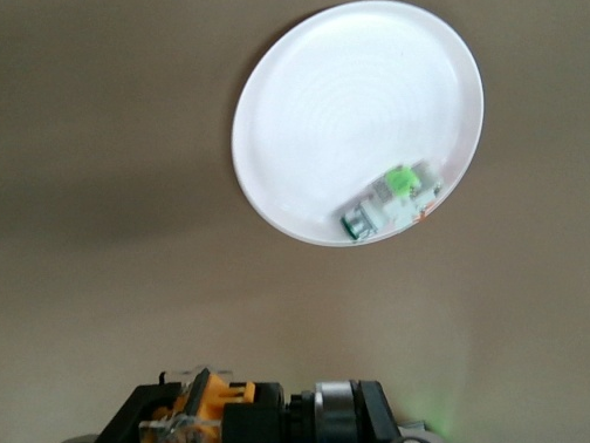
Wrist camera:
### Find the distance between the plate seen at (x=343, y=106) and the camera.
Along the camera's viewing axis, the plate seen at (x=343, y=106) is 331mm out.

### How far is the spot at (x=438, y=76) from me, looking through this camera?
The distance from the camera to the spot at (x=438, y=76) comes out to 329mm.

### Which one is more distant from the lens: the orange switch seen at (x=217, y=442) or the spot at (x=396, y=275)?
Between the orange switch seen at (x=217, y=442) and the spot at (x=396, y=275), the one lying at greater depth is the spot at (x=396, y=275).

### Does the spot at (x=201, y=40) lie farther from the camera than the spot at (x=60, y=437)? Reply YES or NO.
NO

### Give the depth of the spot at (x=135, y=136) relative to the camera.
As far as I can tell, the spot at (x=135, y=136) is 322mm from the camera.

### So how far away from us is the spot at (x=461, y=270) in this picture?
The depth at the spot at (x=461, y=270) is 442mm.

